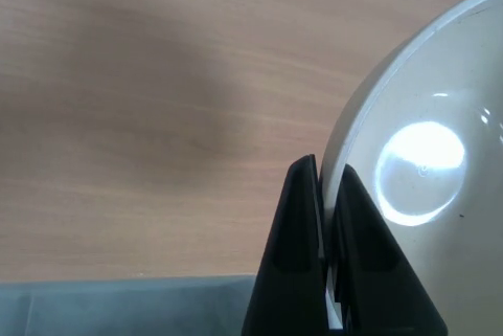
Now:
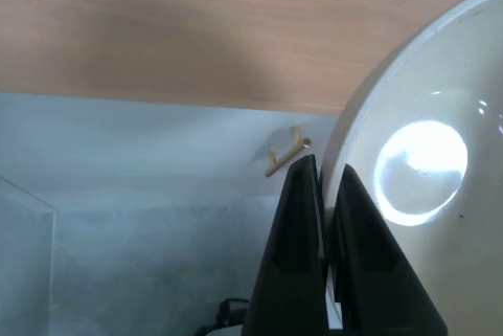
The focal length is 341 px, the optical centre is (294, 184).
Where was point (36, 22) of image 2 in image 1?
[30, 244]
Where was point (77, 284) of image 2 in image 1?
out of view
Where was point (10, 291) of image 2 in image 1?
out of view
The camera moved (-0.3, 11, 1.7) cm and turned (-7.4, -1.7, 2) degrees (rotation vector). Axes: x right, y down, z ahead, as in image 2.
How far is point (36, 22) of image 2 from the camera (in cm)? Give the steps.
Same point in image 1: (30, 244)
Lens distortion: small
Corrected for the turn = (30, 244) rotated by (7.4, 1.7, -2) degrees = (51, 207)
Parallax in y = 207 − 22 = 185 px
Pixels from centre = 207 − 184 = 23 px
Depth = (focal length × move down − pixels from centre × move ahead) ÷ parallax = (341 × 11 − 23 × 1.7) ÷ 185 = (3751 − 39.1) ÷ 185 = 3711.9 ÷ 185 = 20.1 cm
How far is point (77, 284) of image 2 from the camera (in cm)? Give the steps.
Same point in image 1: out of view, so can't triangulate
Depth ≈ 82.7 cm
